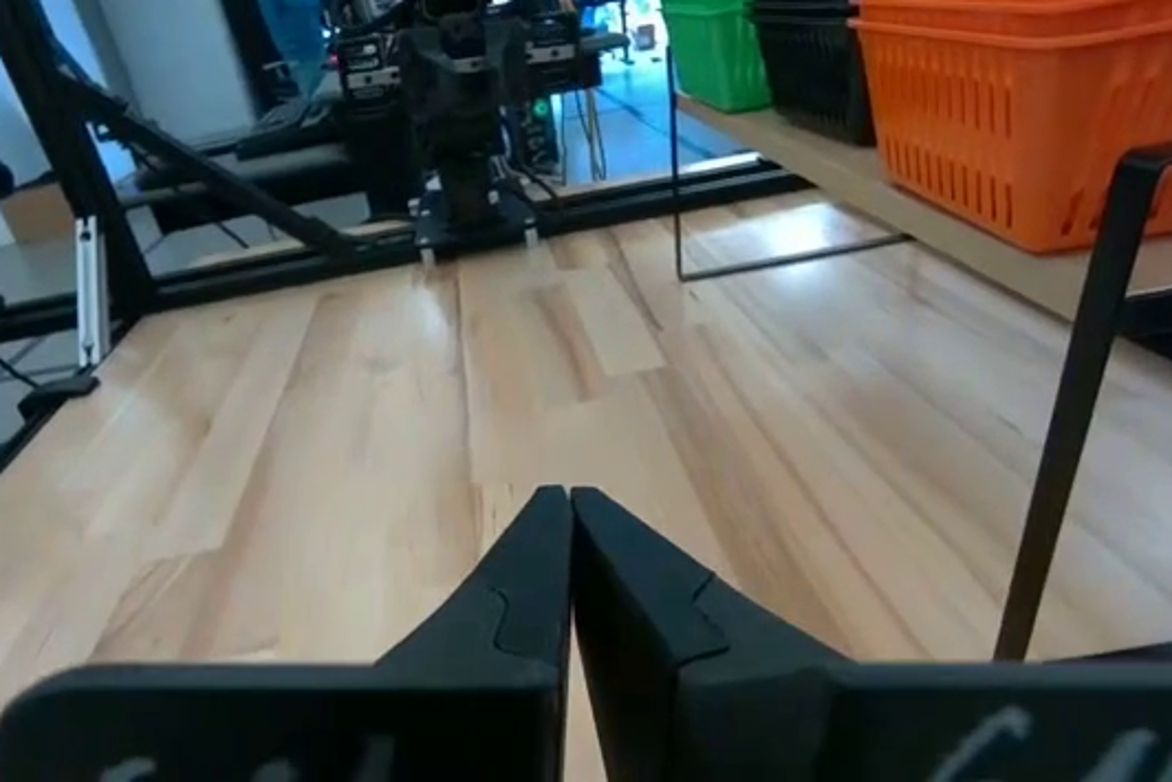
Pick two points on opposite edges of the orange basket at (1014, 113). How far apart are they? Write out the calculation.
Physical size ≈ 5.4 cm
Opposite edges: (1034, 41), (1038, 253)
Size in the image = √((1038 - 1034)² + (253 - 41)²) = 212 px
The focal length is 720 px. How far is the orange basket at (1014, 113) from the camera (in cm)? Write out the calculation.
Depth = focal length · physical size / size in the image = 720 · 5.4 / 212 = 18.3 cm
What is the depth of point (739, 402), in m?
0.426
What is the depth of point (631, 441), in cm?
40.6
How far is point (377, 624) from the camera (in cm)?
31.6
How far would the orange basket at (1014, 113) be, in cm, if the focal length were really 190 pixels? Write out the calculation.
Depth = focal length · physical size / size in the image = 190 · 5.4 / 212 = 4.8 cm
